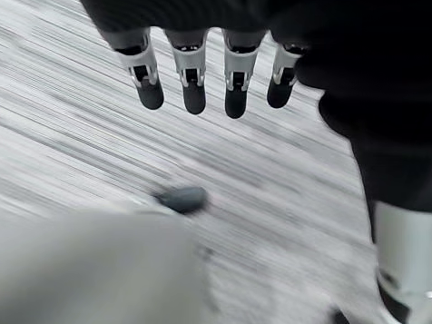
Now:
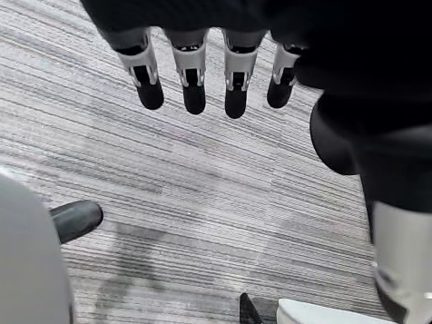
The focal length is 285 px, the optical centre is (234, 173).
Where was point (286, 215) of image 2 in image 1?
hidden
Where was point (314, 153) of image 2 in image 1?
hidden
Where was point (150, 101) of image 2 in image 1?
on the gripper
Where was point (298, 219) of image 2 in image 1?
hidden
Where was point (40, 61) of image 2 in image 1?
hidden
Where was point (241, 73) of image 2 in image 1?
on the gripper
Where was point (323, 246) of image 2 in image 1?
hidden
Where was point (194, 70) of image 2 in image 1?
on the gripper
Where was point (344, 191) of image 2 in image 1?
out of view
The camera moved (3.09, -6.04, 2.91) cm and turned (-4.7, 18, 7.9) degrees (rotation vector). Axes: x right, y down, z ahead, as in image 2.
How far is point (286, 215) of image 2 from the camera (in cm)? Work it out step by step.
In image 1: hidden, so can't triangulate
Depth ≈ 74.4 cm
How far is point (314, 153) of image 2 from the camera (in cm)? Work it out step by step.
In image 1: hidden, so can't triangulate
Depth ≈ 79.8 cm
